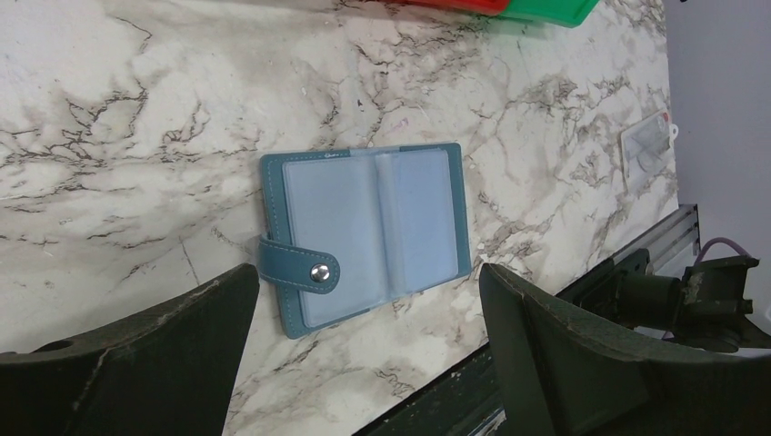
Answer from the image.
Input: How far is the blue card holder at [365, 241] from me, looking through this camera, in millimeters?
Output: Around 247mm.
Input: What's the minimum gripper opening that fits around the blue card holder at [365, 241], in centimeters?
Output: About 10.1cm across.
